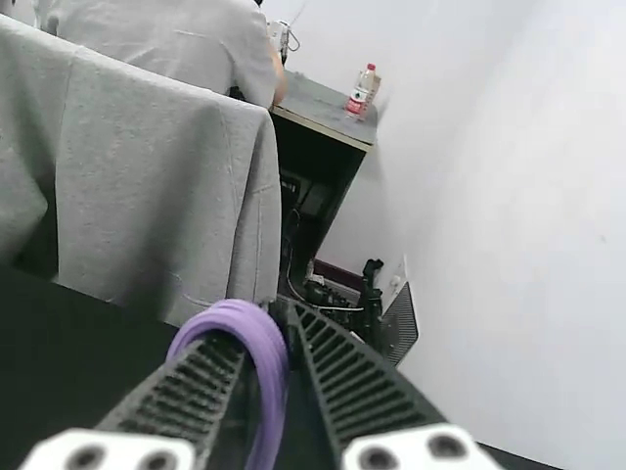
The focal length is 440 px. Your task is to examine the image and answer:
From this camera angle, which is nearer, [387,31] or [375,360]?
[375,360]

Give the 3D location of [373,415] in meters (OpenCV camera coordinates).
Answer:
(0.013, 0.036, 0.086)

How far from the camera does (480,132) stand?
4.468 feet

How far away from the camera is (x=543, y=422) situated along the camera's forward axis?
713 millimetres

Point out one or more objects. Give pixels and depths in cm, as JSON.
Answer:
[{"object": "purple strap", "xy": [249, 338], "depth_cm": 10.9}]

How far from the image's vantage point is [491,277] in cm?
101.7

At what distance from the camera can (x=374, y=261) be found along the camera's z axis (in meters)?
1.888

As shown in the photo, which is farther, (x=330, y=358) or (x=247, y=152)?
(x=247, y=152)

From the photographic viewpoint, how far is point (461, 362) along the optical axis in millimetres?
1011

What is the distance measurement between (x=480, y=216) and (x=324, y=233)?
839mm

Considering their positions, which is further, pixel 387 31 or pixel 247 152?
pixel 387 31

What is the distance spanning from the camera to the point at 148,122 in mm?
614

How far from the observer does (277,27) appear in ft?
5.422

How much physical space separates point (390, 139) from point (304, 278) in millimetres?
660

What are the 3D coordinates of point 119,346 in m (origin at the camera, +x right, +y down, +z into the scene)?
(-0.205, 0.126, 0.486)

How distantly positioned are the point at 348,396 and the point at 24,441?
41.6cm

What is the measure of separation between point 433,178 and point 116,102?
1.254m

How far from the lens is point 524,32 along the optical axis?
1302 millimetres
